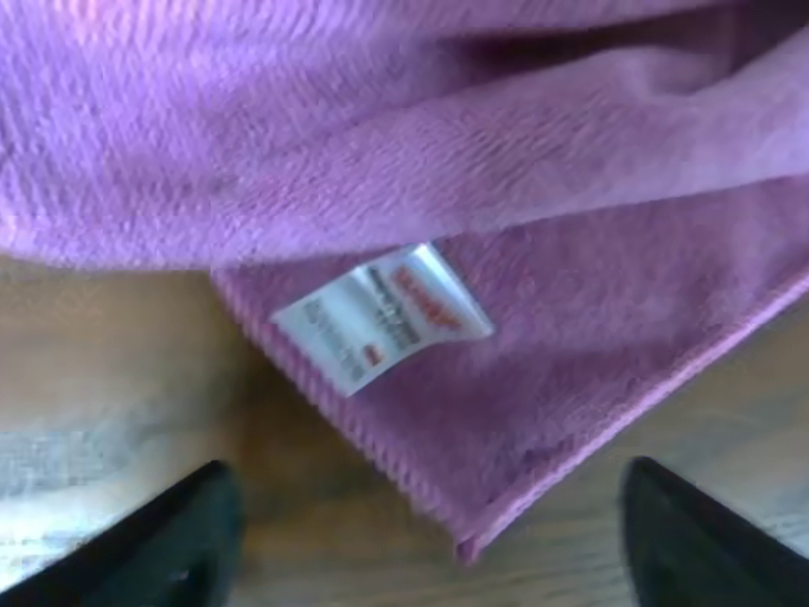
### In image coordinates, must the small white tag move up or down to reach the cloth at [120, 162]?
up

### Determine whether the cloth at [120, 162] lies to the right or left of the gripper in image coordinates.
left

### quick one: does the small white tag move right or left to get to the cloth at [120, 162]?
left

